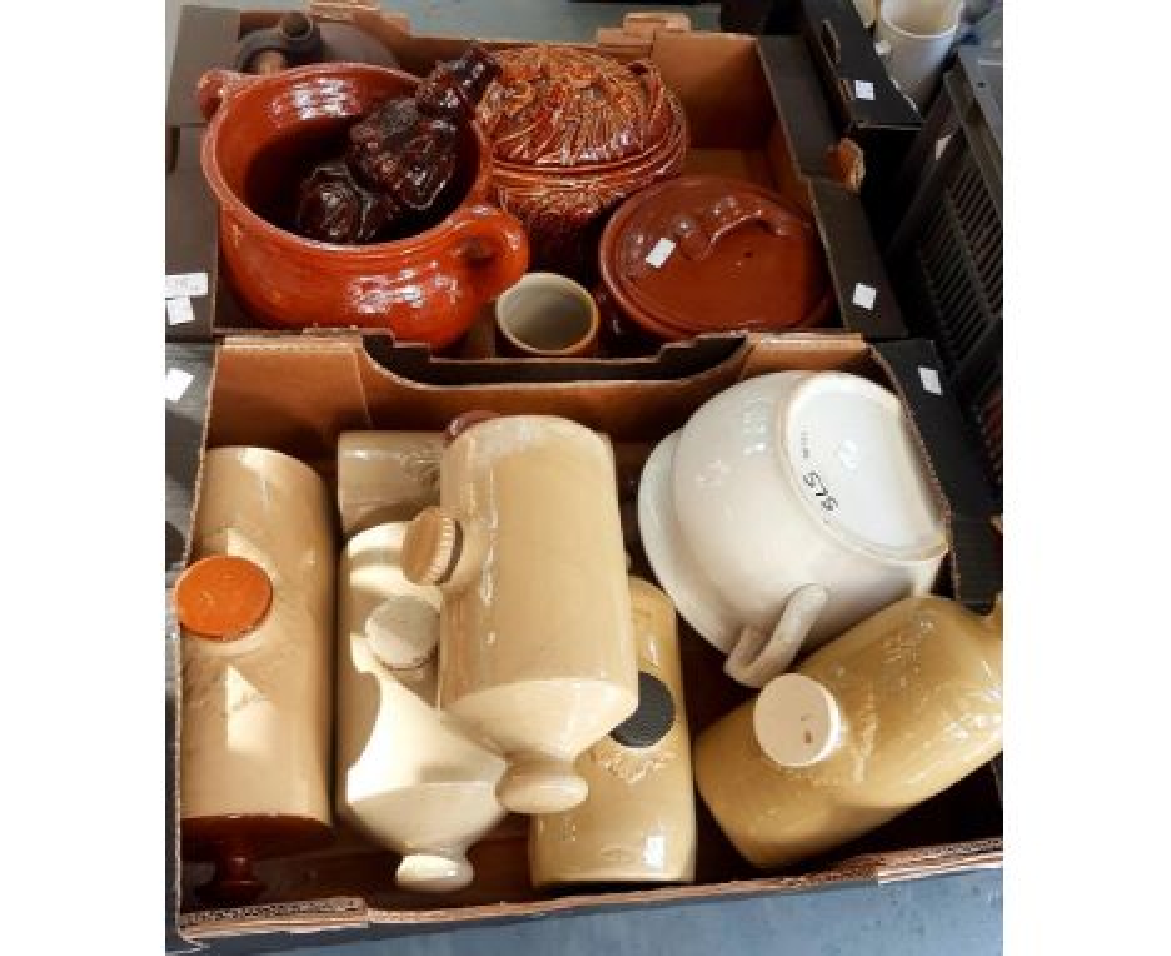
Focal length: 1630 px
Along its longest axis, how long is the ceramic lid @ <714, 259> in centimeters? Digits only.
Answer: 17.1
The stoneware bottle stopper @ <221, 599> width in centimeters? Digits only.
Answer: 5.8
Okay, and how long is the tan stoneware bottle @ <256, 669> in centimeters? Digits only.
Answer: 27.7
